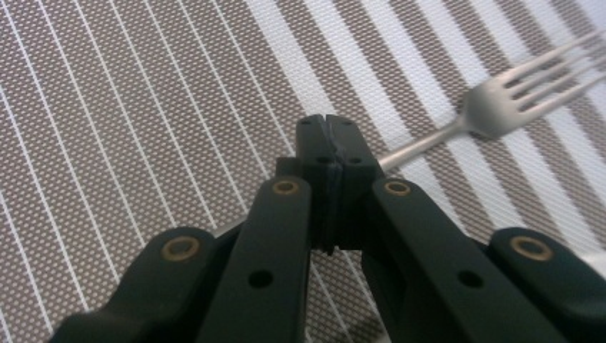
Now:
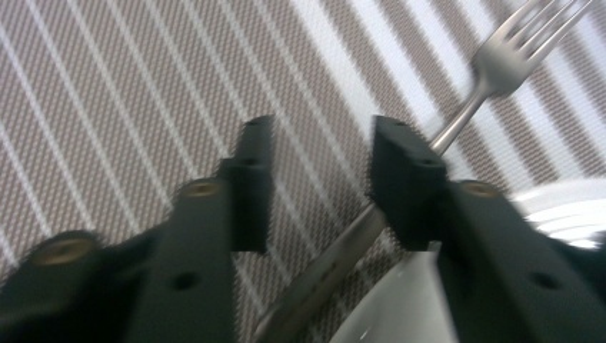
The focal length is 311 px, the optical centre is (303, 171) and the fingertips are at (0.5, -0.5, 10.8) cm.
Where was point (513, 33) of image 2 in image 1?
[513, 84]
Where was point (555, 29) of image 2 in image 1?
[563, 90]
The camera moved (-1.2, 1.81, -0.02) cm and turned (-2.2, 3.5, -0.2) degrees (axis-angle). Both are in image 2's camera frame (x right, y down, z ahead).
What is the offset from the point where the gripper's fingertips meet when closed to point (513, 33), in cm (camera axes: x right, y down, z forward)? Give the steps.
Match in image 1: (513, 84)
Lens distortion: small
With the camera's turn undone = (513, 84) rotated by (2.2, -3.5, 0.2) degrees = (489, 75)
Shift in y = 75 - 33 = 42 px
Pixels from centre = 75 - 171 = -96 px
Depth = (focal length * move down - pixels from centre * move ahead) / shift = (311 * 1.81 - (-96) * (-0.02)) / 42 = (562.91 - 1.92) / 42 = 560.99 / 42 = 13.4 cm
Right of the camera ~ 9.2 cm
Down from the camera ~ -6.0 cm
From the fingertips = (right, down, depth) - fingertips = (9.2, -6.0, 13.4) - (0.5, -0.5, 10.8) = (8.7, -5.5, 2.6) cm
Would the fingertips close on that exact spot? no
